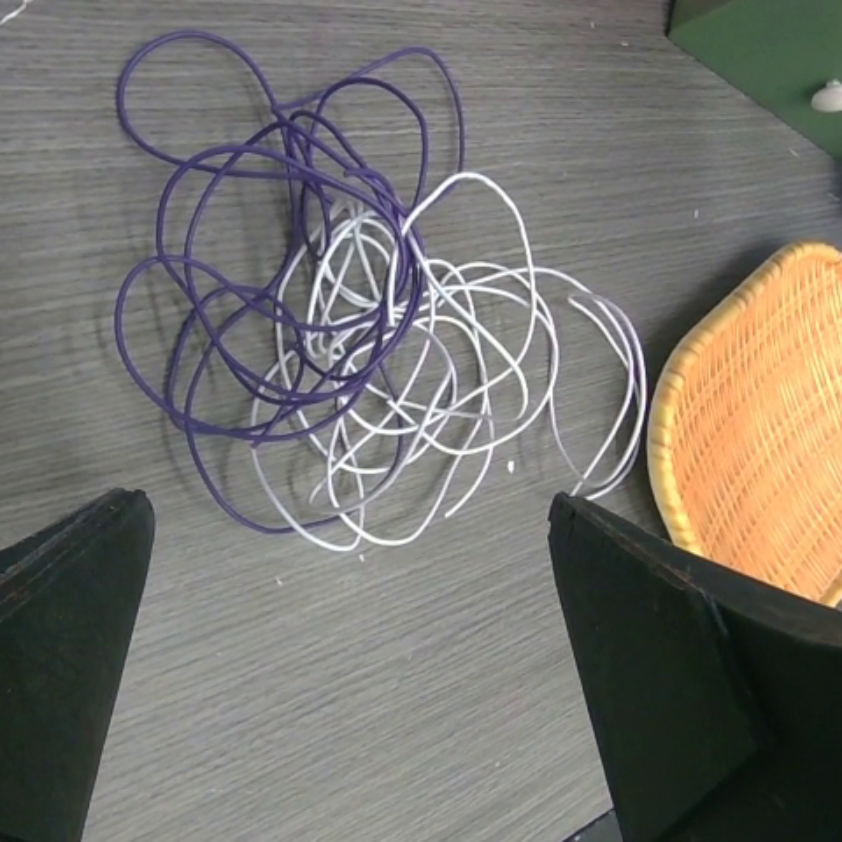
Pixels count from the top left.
To bring the green box at (777, 51) to the middle of the view, should the viewport pan right or left? Format: JSON -> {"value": "right"}
Which way does the green box at (777, 51) travel if it's shoved inward, toward the photo's middle, left or right? Format: JSON -> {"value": "left"}
